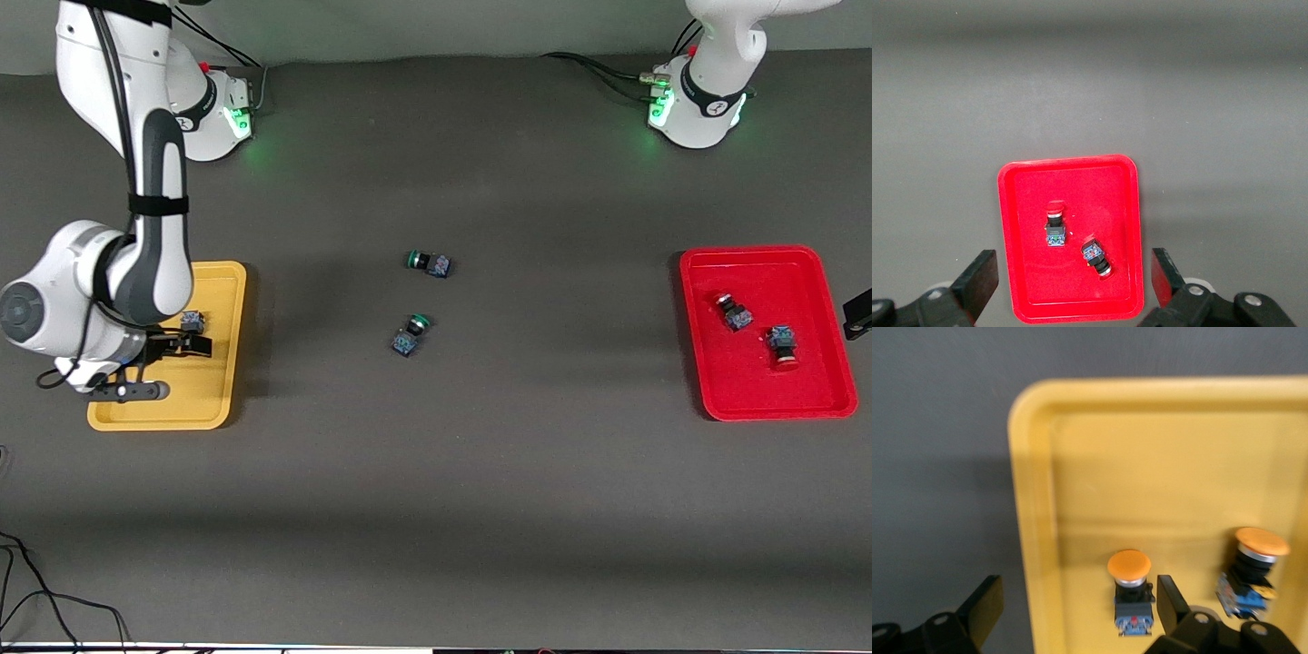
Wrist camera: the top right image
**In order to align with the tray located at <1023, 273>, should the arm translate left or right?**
left

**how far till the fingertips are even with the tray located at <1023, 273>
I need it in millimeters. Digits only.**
369

